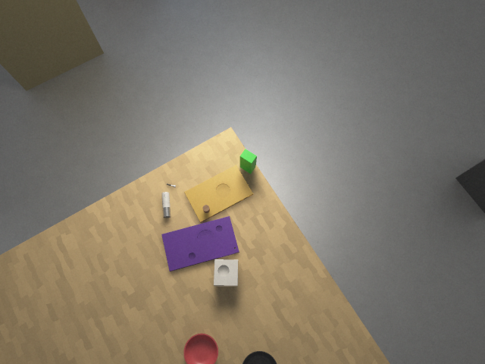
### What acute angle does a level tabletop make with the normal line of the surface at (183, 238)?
Approx. 90 deg.

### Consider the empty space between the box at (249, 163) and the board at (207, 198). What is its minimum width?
Approx. 7 mm.

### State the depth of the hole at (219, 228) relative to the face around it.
Approx. 6 mm.

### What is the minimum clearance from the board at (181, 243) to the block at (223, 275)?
Approx. 6 mm.

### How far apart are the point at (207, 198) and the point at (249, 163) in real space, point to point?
Approx. 158 mm.

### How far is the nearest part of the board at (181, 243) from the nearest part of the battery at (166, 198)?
Approx. 40 mm.

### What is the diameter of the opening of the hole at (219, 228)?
Approx. 18 mm.

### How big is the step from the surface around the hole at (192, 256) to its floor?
Approx. 6 mm.

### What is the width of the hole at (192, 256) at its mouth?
Approx. 18 mm.

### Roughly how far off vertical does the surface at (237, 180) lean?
Approx. 90 deg.

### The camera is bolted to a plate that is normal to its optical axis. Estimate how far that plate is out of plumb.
Approx. 72 deg.

